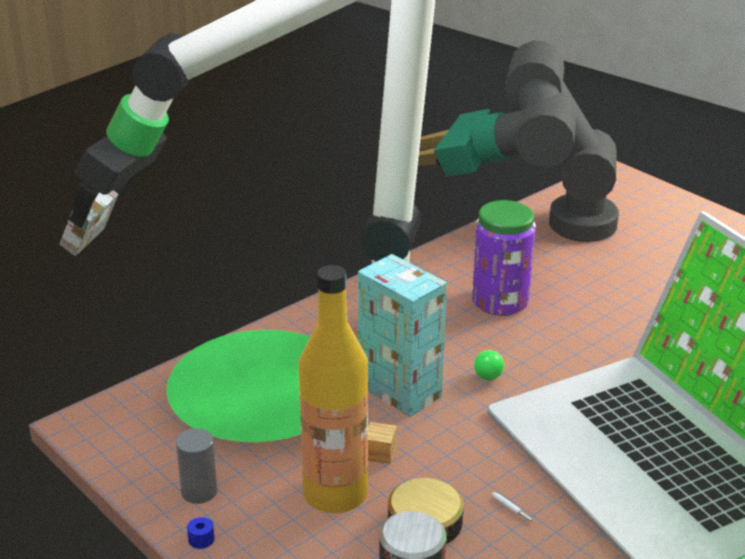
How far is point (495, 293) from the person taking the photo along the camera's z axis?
170.1 centimetres

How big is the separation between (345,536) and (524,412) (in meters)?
0.306

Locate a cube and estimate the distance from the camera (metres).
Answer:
(381, 443), 1.438 metres

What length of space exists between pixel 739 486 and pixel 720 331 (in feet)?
0.673

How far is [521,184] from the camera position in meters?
3.925

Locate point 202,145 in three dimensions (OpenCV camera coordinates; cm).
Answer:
(-58.9, -46.3, 416.3)

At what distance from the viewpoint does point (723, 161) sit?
4.075 meters

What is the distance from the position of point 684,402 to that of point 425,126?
286.6 centimetres

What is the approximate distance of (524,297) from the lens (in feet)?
5.641

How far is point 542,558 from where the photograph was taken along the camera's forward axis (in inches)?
51.97

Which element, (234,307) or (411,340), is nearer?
(411,340)

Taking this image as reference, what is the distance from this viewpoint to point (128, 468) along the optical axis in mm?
1444

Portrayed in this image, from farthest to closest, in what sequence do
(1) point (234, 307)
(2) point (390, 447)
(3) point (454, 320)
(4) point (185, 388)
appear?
(1) point (234, 307) → (3) point (454, 320) → (4) point (185, 388) → (2) point (390, 447)

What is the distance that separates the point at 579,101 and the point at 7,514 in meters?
2.726

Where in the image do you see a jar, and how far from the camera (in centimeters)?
[503, 257], 166.8 centimeters

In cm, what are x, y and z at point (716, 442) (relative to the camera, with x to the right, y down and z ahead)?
(42.1, 19.9, 147.1)

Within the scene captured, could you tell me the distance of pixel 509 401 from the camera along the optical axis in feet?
5.047

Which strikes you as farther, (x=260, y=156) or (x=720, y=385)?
(x=260, y=156)

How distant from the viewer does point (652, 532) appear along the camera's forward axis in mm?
1338
